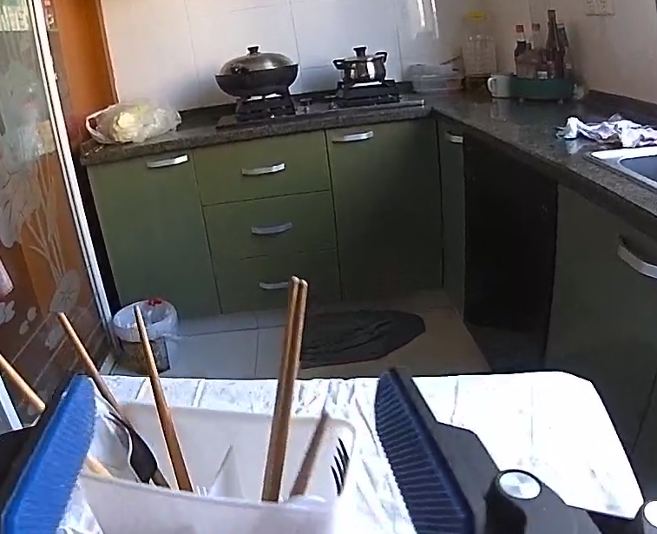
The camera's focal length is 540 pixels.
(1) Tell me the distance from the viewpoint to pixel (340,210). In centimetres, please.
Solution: 192.4 centimetres
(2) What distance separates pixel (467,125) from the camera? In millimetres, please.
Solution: 1460 millimetres
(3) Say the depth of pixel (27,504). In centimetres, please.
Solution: 7.5 centimetres
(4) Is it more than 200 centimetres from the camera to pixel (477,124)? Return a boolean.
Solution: false
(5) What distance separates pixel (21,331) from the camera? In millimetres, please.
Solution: 1275 millimetres
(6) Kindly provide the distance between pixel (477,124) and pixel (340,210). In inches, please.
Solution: 25.9 inches
